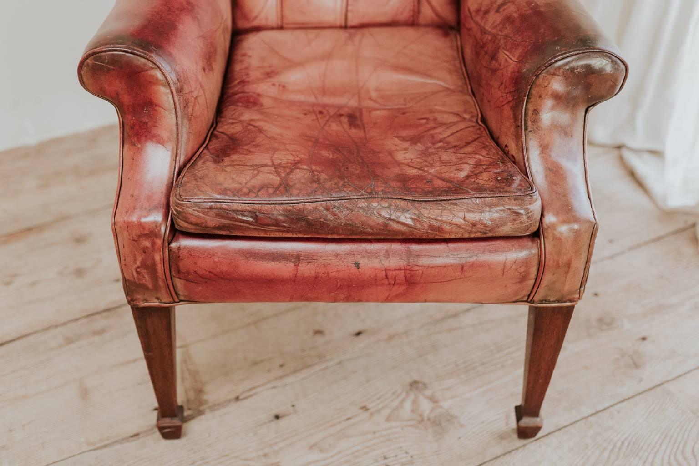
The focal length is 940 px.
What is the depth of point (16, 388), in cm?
164.9
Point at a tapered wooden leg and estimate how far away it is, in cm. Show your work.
Pixel: (539, 363)
Opposite edges: (523, 437), (552, 306)
Span in the image = sqrt((552 - 523)^2 + (437 - 306)^2) = 134 px
Actual span: about 21.3 cm
Distance = focal length * actual span / span in the image = 940 * 21.3 / 134 = 149.4 cm
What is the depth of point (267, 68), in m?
1.65
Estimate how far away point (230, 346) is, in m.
1.74
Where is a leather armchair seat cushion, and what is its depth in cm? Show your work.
Pixel: (352, 144)
Opposite edges: (212, 135), (528, 180)
Span in the image = sqrt((528 - 212)^2 + (180 - 135)^2) = 319 px
Actual span: about 49.3 cm
Distance = focal length * actual span / span in the image = 940 * 49.3 / 319 = 145.3 cm
